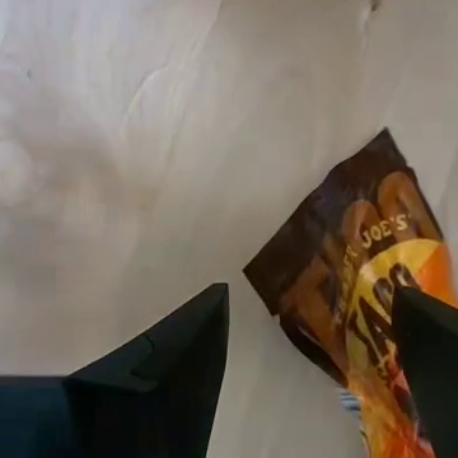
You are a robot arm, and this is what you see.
(1) Must the jaws be moved left so they line up with the crinkled orange foil packet located at <356, 247>? Return JSON.
Solution: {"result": false}
(2) I'm the arm. In my wrist camera, how far is the crinkled orange foil packet located at <356, 247> above or below where I'm pointing (centimeters)? Return JSON. Use signs: + is up.
Solution: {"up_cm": 0.7}
(3) Please estimate how far the crinkled orange foil packet located at <356, 247> lies ahead of the gripper tips along its pointing axis. (Unit: centimeters) Return JSON.
Solution: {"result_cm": 2.4}
